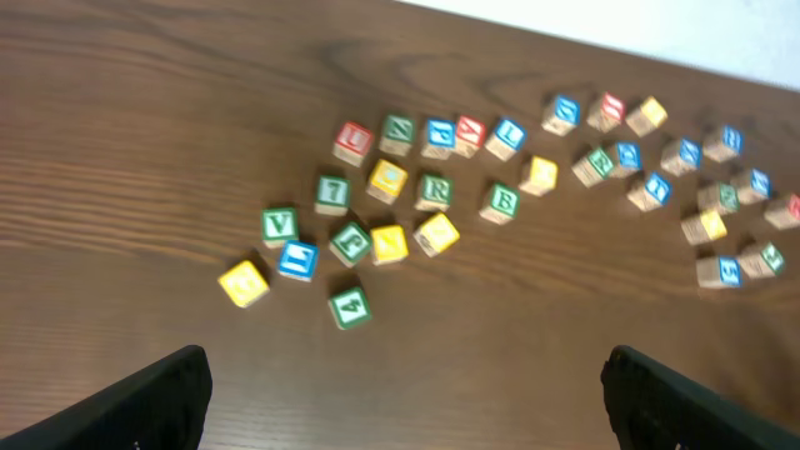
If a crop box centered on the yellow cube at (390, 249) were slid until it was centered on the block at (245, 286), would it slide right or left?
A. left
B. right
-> A
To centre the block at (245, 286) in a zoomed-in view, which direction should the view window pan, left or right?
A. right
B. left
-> B
